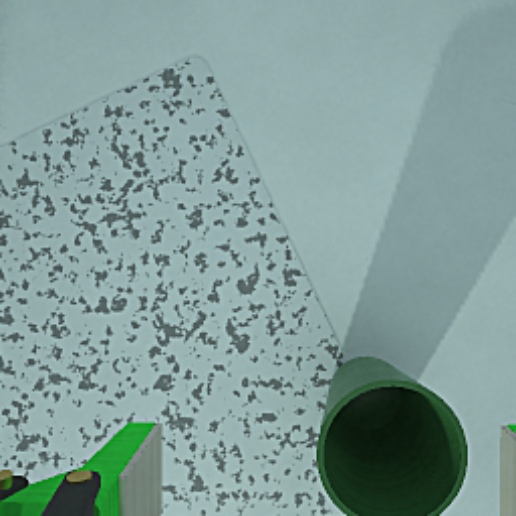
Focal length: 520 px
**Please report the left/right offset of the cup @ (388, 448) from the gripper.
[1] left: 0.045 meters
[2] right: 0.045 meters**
2

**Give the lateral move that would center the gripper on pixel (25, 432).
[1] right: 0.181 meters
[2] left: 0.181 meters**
2

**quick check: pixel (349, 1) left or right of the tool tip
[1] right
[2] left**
1

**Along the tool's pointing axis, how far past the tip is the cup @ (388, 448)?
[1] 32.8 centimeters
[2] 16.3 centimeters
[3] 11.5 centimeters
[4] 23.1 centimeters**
2

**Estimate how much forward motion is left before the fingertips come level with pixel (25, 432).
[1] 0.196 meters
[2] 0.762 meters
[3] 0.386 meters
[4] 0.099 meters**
1

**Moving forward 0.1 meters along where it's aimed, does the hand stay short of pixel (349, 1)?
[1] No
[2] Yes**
2

